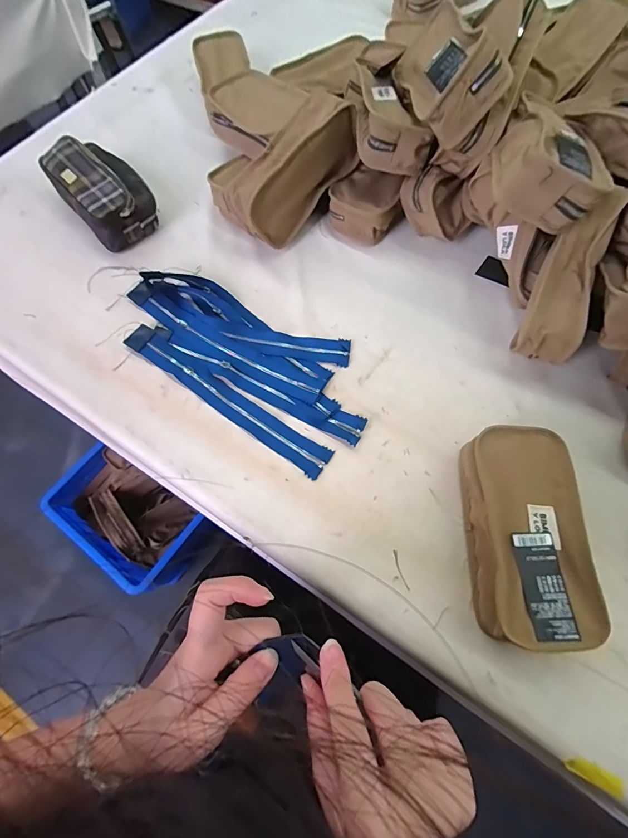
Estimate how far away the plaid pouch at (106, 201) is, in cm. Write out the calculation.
Endpoints: (58, 139), (146, 238)
Actual size ≈ 18.8 cm
Size in pixels = √((146 − 58)² + (238 − 139)²) = 132 px
Focal length ≈ 380 px
Distance from the camera = focal length × actual size / size in pixels = 380 × 18.8 / 132 = 54.1 cm
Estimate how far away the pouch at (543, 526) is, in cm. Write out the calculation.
Endpoints: (496, 426), (550, 652)
Actual size ≈ 21.5 cm
Size in pixels = √((550 − 496)² + (652 − 426)²) = 232 px
Distance from the camera = focal length × actual size / size in pixels = 380 × 21.5 / 232 = 35.2 cm
